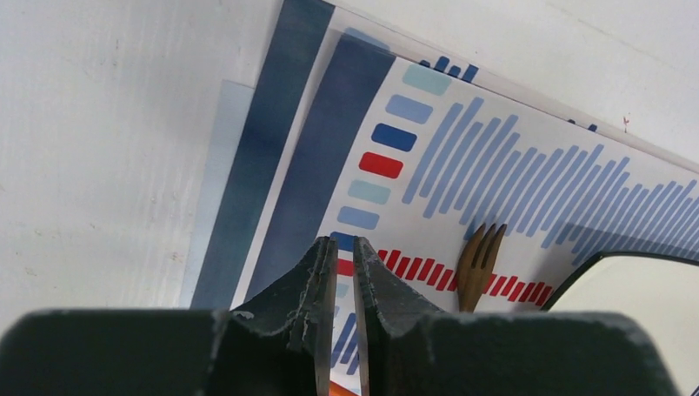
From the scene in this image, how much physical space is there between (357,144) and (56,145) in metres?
0.14

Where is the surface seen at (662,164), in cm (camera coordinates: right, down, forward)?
(20.0, -2.1, 23.9)

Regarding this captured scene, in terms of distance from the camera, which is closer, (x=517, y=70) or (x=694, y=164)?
(x=517, y=70)

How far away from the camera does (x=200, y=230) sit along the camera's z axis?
196 millimetres

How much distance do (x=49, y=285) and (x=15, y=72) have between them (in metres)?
0.11

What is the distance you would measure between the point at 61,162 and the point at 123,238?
0.04 meters

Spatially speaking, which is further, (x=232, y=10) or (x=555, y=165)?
(x=555, y=165)

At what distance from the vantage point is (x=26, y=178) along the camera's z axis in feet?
0.56

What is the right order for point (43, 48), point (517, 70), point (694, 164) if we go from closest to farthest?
point (43, 48) < point (517, 70) < point (694, 164)

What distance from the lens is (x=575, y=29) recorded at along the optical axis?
0.636ft

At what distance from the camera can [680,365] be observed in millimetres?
325

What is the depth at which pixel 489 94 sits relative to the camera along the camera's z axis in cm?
19.4

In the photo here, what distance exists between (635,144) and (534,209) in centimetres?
7.4

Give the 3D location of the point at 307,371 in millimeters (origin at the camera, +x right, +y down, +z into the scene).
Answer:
(-7, 28, 61)

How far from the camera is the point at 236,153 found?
18.4cm

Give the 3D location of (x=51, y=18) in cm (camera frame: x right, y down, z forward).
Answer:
(-11.9, -7.2, 14.9)

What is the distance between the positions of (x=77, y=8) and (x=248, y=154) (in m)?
0.09

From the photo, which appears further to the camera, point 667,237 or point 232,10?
point 667,237

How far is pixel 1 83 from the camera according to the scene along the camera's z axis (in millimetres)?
154

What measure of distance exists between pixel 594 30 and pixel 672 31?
51 mm

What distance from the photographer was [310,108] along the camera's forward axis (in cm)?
18.1

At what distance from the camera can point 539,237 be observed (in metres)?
0.24

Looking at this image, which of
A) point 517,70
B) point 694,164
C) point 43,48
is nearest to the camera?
point 43,48
